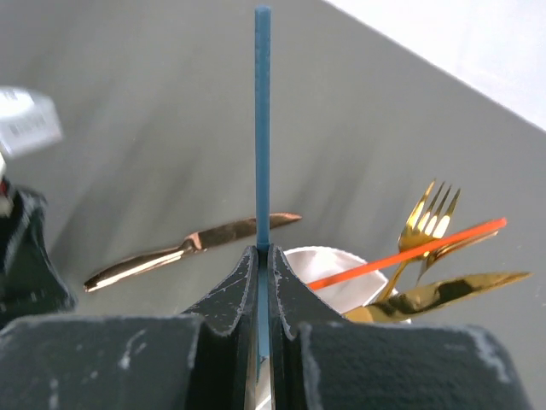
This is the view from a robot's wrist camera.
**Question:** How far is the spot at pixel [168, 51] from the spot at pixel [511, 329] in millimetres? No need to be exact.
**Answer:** 481 millimeters.

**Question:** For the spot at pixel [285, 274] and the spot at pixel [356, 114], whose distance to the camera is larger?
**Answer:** The spot at pixel [356, 114].

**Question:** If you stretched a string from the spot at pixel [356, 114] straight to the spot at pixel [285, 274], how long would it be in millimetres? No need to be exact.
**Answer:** 312 millimeters.

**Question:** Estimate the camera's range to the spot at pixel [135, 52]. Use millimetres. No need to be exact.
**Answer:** 356 millimeters.

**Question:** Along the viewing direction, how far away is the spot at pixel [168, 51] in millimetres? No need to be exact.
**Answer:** 361 millimeters.

